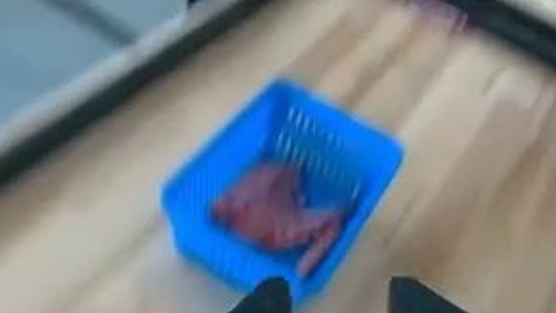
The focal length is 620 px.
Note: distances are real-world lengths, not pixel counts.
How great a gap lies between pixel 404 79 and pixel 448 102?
0.159ft

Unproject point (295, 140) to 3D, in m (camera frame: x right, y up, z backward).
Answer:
(0.014, 0.012, -0.489)

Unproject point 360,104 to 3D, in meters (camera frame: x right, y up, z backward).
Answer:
(0.076, 0.047, -0.572)

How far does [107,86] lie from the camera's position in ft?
1.623

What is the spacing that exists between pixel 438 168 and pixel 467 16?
0.257 m

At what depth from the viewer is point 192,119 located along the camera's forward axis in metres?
0.511

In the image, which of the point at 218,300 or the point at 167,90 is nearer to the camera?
the point at 218,300

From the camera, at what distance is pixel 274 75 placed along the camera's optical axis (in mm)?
573

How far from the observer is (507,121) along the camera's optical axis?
23.84 inches

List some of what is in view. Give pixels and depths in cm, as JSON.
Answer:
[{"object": "blue basket", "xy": [285, 207], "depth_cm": 45.5}]

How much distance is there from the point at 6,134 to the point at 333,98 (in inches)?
10.91

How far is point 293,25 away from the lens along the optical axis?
0.636 metres

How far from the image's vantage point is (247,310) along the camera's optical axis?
3.49 inches

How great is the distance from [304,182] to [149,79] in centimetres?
15.6

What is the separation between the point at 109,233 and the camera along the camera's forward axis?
1.366 ft

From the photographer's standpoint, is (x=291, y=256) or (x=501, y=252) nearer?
(x=291, y=256)

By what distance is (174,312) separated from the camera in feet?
1.269
